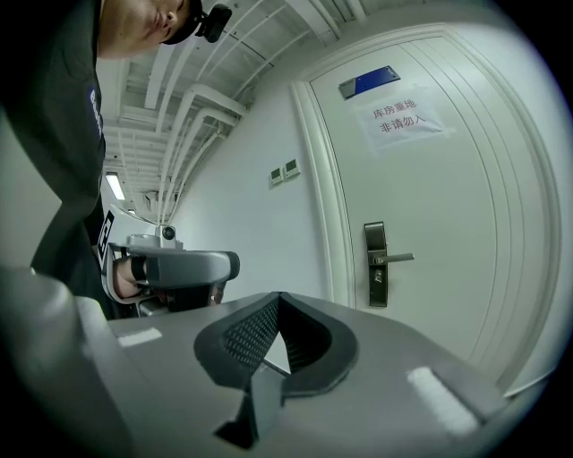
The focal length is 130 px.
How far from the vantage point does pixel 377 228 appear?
44.1cm

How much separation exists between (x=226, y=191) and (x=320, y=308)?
4.106ft

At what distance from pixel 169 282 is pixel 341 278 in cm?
57.3

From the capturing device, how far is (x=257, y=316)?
0.075 m

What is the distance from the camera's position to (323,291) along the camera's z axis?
587 millimetres

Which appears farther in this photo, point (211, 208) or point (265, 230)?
point (211, 208)

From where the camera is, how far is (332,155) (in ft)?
1.770

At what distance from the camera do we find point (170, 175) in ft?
5.208

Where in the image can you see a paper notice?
[407,117]

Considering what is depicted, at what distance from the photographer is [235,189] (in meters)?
1.038

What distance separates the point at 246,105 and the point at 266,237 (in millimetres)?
1154

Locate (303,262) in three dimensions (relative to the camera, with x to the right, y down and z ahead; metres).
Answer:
(0.086, 0.175, 0.652)

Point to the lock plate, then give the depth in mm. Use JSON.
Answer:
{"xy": [377, 264], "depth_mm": 439}

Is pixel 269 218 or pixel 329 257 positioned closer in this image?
pixel 329 257

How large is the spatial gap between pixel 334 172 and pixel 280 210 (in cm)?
34.2

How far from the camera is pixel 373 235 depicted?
1.476ft

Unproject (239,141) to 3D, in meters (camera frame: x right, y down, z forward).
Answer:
(-0.399, -0.727, 1.008)

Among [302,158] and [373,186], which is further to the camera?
[302,158]

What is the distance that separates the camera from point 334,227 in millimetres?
539
